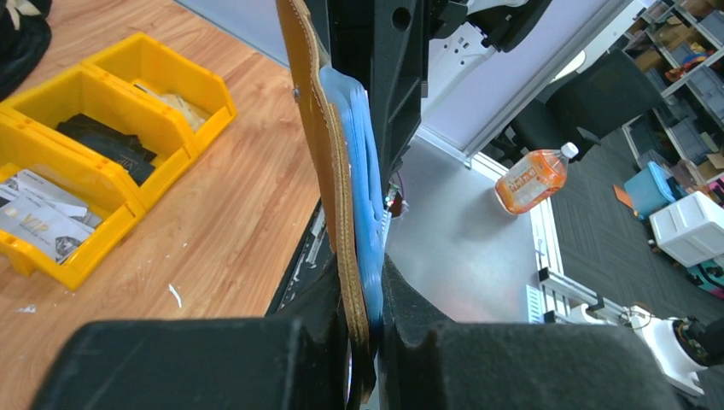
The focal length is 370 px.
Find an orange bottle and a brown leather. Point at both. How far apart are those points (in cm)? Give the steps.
Orange bottle: at (536, 175), depth ~ 81.6 cm
Brown leather: at (340, 207), depth ~ 10.1 cm
Gap across the image ~ 38.8 cm
Depth gap = 81.6 - 10.1 = 71.5 cm
Distance = sqrt(gap across the image**2 + depth gap**2) = sqrt(38.8**2 + 71.5**2) = 81.3 cm
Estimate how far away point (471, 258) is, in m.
0.75
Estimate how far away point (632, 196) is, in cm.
367.5
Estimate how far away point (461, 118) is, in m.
0.90
